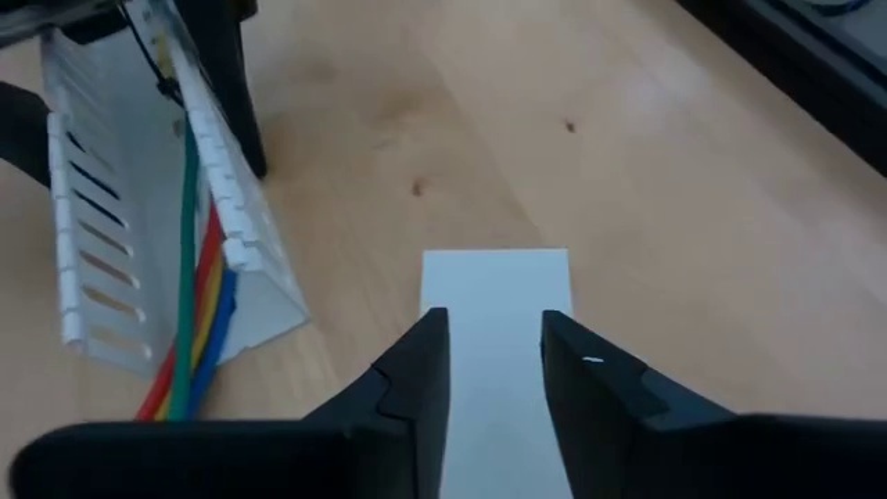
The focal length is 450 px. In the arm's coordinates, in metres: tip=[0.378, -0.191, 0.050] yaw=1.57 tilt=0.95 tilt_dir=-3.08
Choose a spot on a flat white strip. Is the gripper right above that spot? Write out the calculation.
Flat white strip: at (495, 300)
Going straight down, the gripper lands at: (490, 387)
Offset right in the picture ≈ 0.004 m
Offset up in the picture ≈ 0.031 m
Picture right, in the arm's axes = (cos(yaw), sin(yaw)) = (cos(1.57), sin(1.57)) = (0.001, 1.000)
Picture up, in the arm's axes = (-sin(yaw), cos(yaw)) = (-1.000, 0.001)
Move = offset right * picture right + offset up * picture up = 0.004 * (0.001, 1.000) + 0.031 * (-1.000, 0.001) = (-0.031, 0.004) m
New position = tip + move = (0.378, -0.191) + (-0.031, 0.004) = (0.347, -0.187) m
Length of the move = sqrt((-0.031)^2 + 0.004^2) = 0.031 m
Lined up (within 0.02 m)? 0.031 >= 0.02, so no
